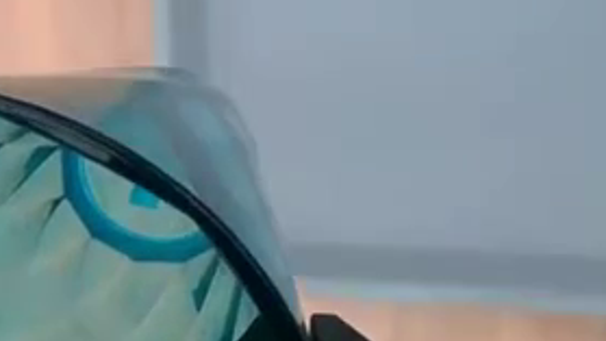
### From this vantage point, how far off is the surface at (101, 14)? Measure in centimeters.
37.3 centimeters

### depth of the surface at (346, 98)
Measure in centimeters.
34.8 centimeters

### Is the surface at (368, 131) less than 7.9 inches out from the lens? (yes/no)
No

